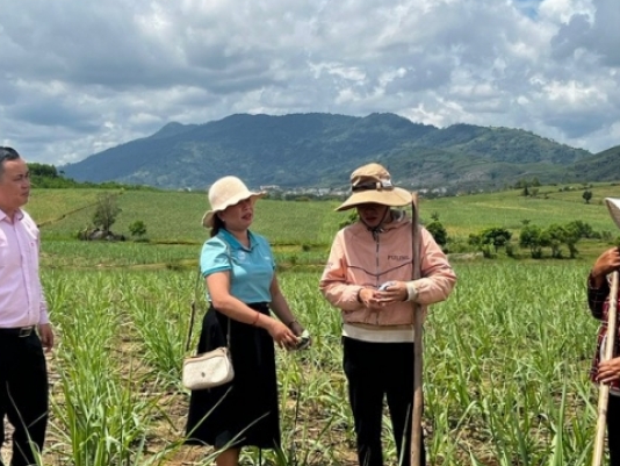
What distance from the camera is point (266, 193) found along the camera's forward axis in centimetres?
368

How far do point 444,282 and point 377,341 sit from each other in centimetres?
42

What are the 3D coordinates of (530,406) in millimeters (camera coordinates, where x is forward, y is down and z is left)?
(4032, 914, -1146)

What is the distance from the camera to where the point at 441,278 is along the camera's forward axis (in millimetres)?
3640

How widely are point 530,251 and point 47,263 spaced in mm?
31742

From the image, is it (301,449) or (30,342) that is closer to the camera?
(30,342)

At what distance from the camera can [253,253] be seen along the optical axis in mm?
3646

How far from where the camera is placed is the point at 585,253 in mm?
51947

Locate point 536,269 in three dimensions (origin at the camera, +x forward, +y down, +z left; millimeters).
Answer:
(26287, 1279, -7569)

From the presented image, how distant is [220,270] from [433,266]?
3.40ft

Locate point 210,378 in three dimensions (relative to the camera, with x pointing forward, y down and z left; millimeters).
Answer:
(3447, 669, 458)

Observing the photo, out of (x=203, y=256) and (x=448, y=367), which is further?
(x=448, y=367)

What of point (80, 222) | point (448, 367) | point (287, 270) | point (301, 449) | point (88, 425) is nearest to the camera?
point (88, 425)

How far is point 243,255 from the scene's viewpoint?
142 inches

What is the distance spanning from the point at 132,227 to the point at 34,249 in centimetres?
5936

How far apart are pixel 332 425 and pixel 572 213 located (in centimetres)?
7683

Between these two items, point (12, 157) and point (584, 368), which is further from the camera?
point (584, 368)

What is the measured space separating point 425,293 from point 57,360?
170 inches

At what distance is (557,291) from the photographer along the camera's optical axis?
14.3 metres

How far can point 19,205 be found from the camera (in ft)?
11.9

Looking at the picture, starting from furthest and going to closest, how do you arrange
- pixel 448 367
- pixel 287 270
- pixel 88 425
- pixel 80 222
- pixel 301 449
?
1. pixel 80 222
2. pixel 287 270
3. pixel 448 367
4. pixel 301 449
5. pixel 88 425

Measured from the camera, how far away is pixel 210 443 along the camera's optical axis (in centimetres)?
363

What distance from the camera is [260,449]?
12.4 ft
